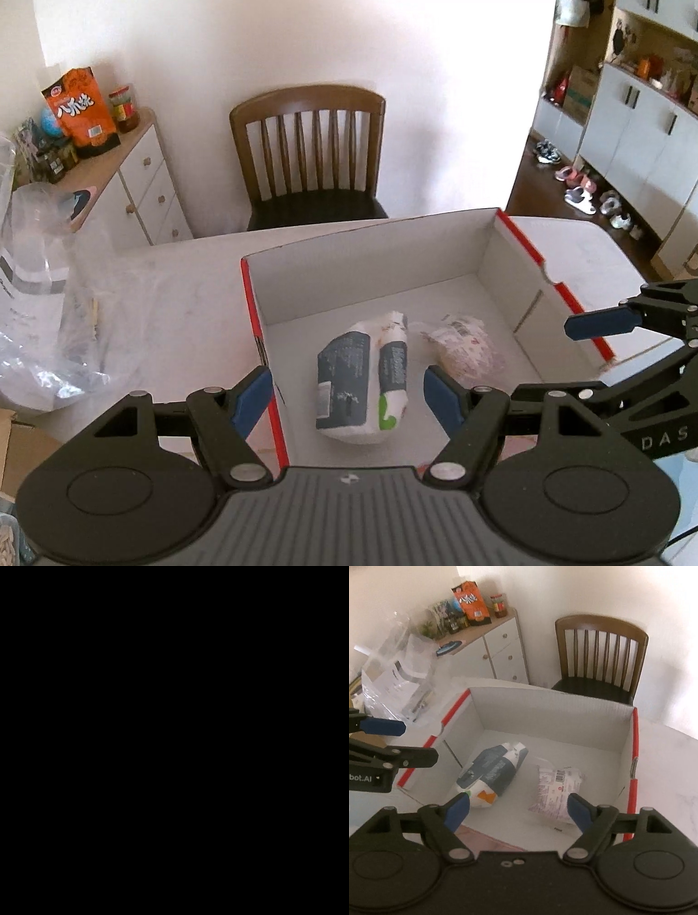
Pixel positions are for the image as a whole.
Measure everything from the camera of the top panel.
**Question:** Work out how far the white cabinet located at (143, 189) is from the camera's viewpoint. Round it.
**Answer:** roughly 78 cm

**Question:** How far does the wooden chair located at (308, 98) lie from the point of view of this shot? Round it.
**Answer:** roughly 89 cm

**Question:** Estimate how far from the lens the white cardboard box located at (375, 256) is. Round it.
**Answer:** roughly 35 cm

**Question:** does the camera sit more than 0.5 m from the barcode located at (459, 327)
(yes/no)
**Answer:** no

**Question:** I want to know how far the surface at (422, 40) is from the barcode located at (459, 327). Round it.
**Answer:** roughly 91 cm

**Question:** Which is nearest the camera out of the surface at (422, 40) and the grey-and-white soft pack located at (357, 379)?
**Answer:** the grey-and-white soft pack located at (357, 379)

